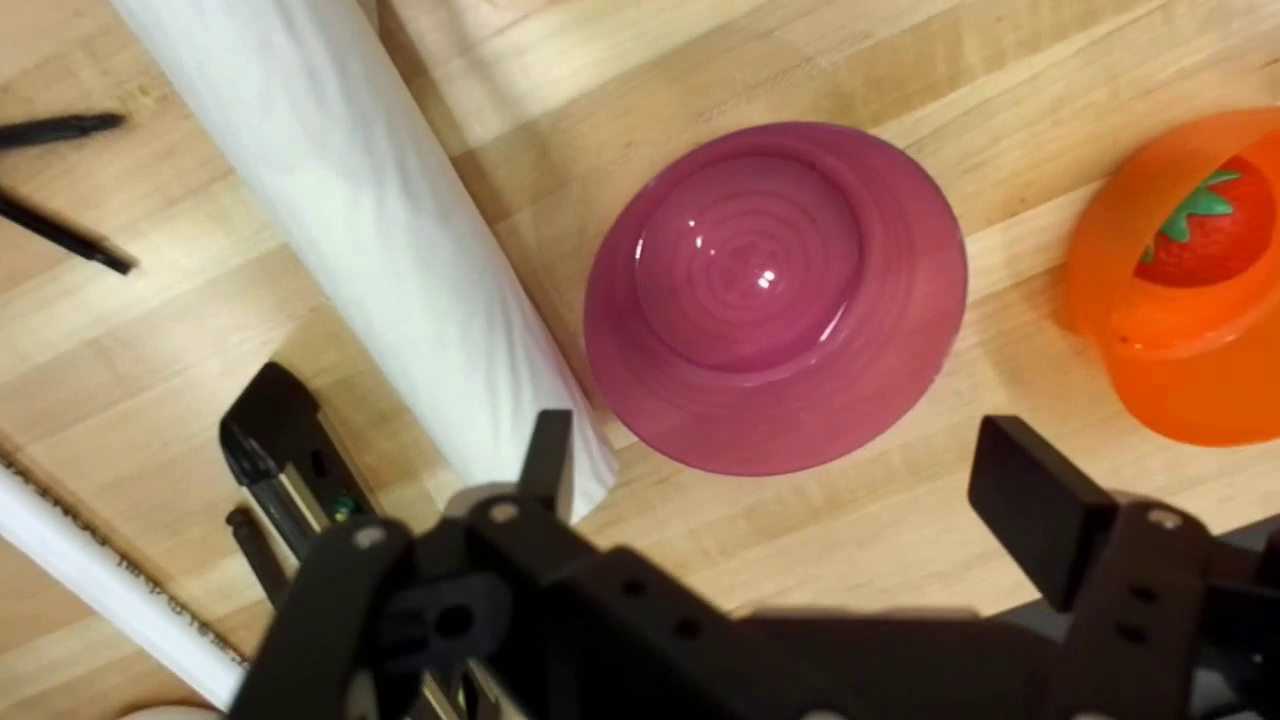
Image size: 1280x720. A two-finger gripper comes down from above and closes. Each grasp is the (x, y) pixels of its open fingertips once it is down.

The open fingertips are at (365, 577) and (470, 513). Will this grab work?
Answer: No

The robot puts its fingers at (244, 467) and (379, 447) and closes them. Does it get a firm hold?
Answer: Yes

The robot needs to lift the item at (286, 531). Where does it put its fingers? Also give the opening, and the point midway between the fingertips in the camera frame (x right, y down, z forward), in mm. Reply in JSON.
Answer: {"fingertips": [[196, 418], [405, 463]], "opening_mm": 75, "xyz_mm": [-126, 30, 275]}

